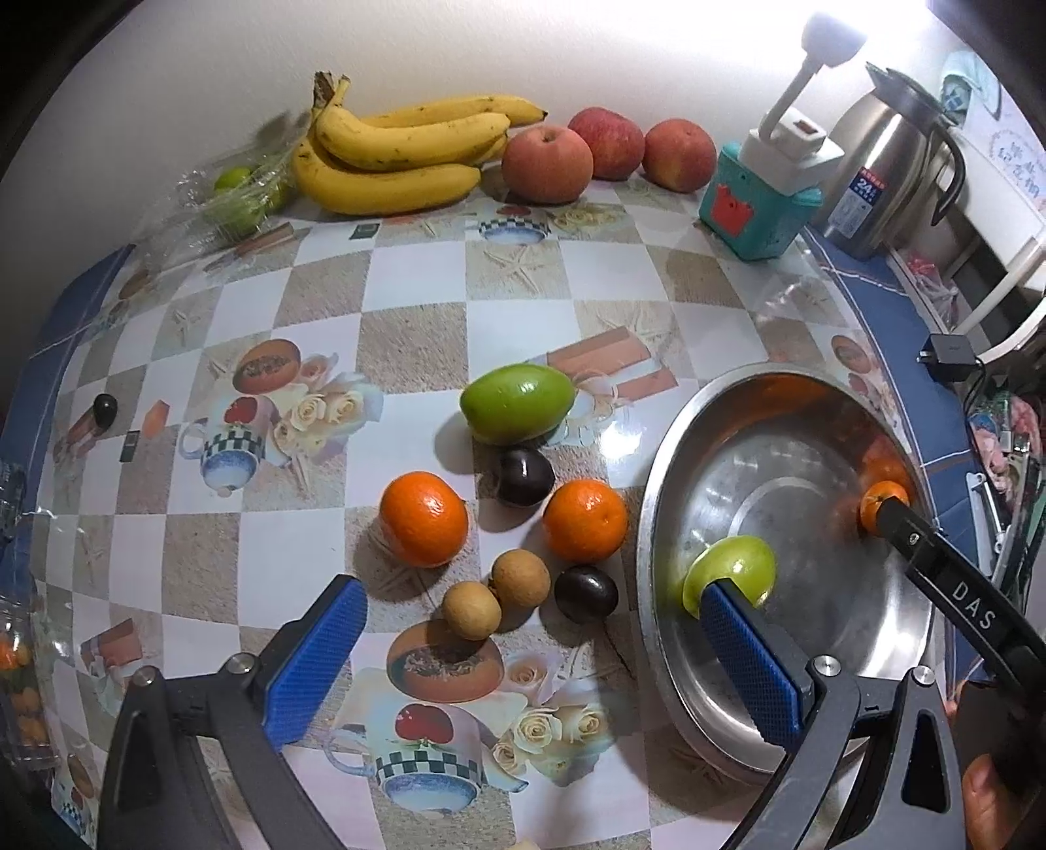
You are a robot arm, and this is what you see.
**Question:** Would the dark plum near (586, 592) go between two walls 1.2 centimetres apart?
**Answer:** no

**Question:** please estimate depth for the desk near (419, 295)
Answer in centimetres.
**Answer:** 23.2

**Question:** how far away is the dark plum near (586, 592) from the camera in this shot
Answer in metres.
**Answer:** 0.160

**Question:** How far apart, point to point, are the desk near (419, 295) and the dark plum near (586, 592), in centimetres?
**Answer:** 19.8

